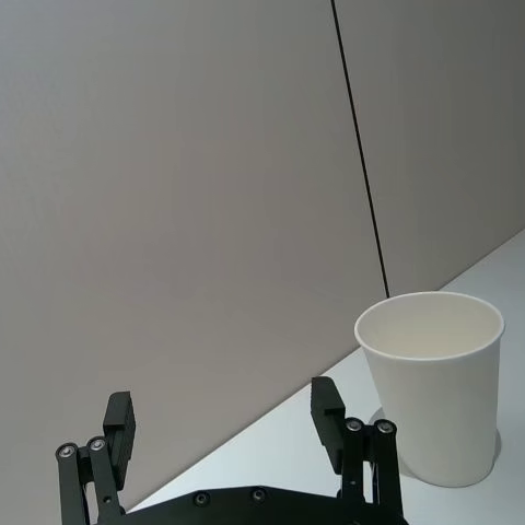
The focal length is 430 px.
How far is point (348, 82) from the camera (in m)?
0.425
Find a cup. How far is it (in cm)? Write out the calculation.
Position in the image: (430, 343)
Opposite edges: (429, 292), (429, 482)
Span in pixels = 482 − 292 = 190 px
True span ≈ 13.0 cm
Depth = focal length × true span / span in pixels = 430 × 13.0 / 190 = 29.4 cm
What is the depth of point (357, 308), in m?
0.468
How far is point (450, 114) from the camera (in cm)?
51.0
